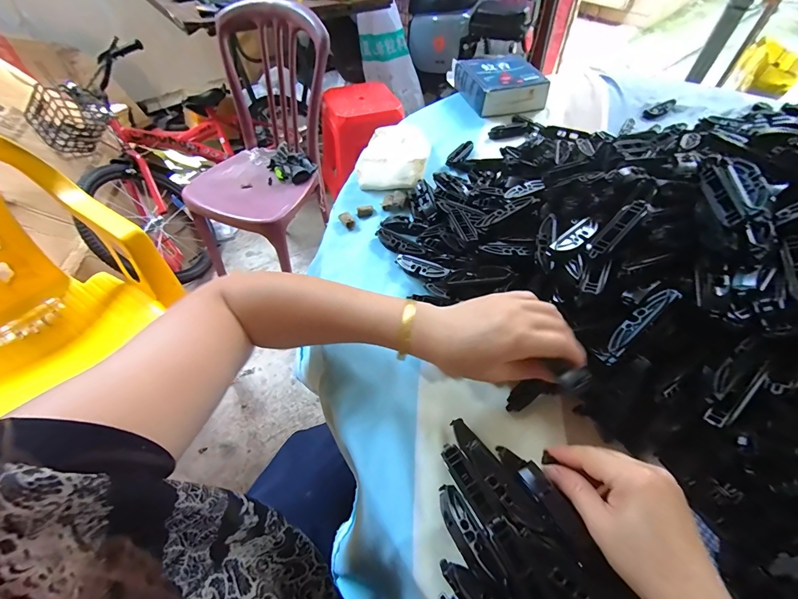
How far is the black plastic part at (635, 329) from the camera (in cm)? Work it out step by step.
Edges: (600, 360), (673, 289)
True size ~ 9.0 cm
Size in the image = sqrt((673 - 600)**2 + (360 - 289)**2) = 102 px
Focal length ~ 360 px
Depth = focal length * true size / size in the image = 360 * 9.0 / 102 = 31.8 cm
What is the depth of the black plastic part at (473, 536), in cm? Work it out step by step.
Edges: (441, 487), (491, 598)
True size ~ 9.2 cm
Size in the image = sqrt((491 - 441)**2 + (598 - 487)**2) = 122 px
Depth = focal length * true size / size in the image = 360 * 9.2 / 122 = 27.1 cm
